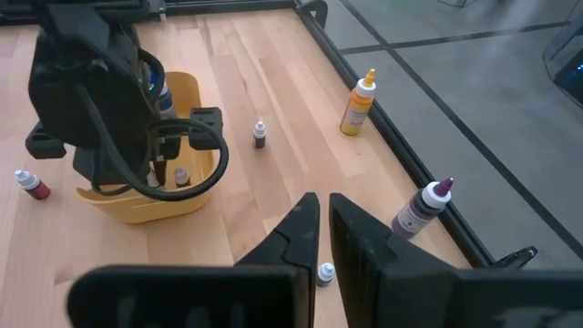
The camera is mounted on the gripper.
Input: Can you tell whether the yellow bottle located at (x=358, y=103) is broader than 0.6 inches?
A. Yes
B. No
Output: A
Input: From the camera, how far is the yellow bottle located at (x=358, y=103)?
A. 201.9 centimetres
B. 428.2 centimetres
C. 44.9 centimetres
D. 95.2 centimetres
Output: C
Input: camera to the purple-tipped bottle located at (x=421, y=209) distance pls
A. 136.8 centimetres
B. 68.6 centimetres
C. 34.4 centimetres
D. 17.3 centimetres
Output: C
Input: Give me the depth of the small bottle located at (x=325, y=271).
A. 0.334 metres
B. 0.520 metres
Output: A
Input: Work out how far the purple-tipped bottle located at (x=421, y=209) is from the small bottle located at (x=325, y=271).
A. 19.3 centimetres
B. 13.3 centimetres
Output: B
